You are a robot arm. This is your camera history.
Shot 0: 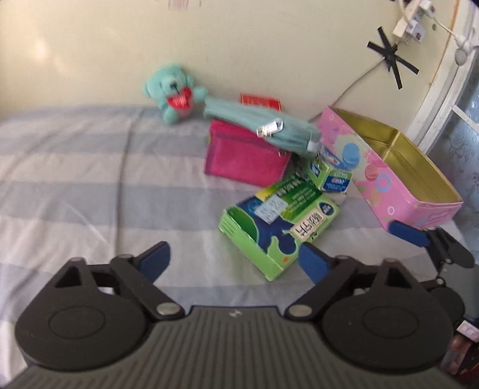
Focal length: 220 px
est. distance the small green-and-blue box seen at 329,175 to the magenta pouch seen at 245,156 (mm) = 99
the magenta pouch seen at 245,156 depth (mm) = 256
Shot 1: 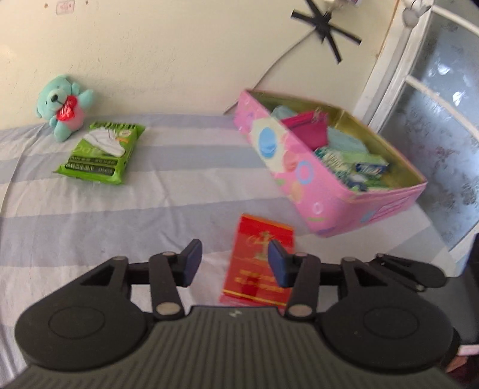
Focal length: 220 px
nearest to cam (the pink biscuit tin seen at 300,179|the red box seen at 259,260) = red box
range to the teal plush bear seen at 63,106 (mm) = 242
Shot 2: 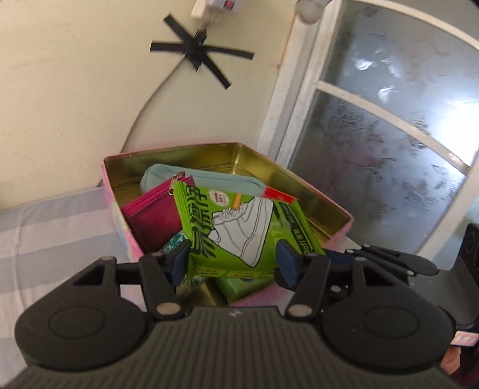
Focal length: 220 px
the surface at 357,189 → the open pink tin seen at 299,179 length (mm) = 191
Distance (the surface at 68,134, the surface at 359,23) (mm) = 633
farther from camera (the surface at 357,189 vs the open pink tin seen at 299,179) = surface at 357,189
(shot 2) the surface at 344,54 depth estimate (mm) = 402
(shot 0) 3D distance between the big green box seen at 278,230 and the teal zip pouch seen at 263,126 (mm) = 109
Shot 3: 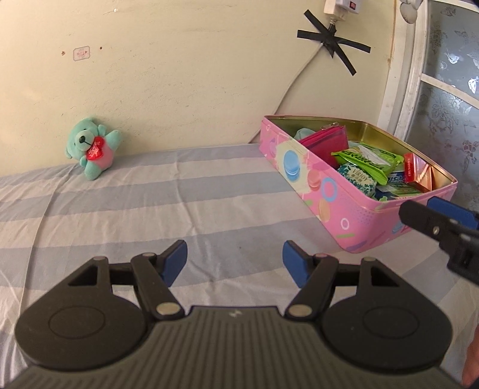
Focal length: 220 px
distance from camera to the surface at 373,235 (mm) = 204
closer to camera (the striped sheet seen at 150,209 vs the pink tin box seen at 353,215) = pink tin box
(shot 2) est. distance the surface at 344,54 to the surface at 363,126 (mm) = 179
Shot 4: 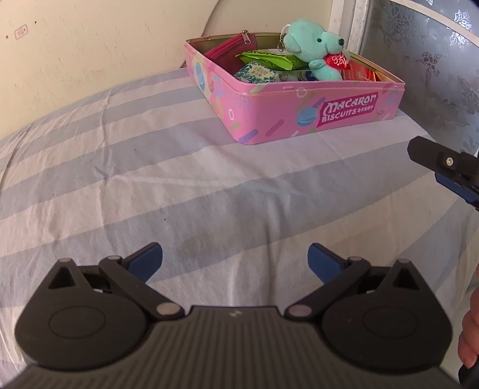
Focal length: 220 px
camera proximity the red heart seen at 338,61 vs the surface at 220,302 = surface at 220,302
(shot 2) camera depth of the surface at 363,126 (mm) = 422
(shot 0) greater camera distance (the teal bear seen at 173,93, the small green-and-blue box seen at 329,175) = teal bear
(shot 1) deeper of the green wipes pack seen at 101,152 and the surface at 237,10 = surface at 237,10
